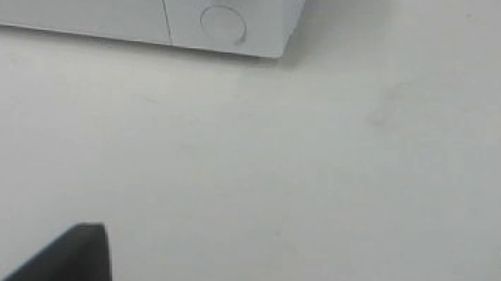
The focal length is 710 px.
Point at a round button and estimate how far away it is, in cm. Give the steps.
Location: (222, 23)
Edge pixels: (207, 9), (241, 42)
Apparent size = sqrt((241 - 207)^2 + (42 - 9)^2) = 47 px
Real size ≈ 3.7 cm
Depth = focal length * real size / apparent size = 710 * 3.7 / 47 = 55.9 cm
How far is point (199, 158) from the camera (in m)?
0.506
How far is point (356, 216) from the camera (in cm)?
46.6
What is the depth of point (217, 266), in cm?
43.9
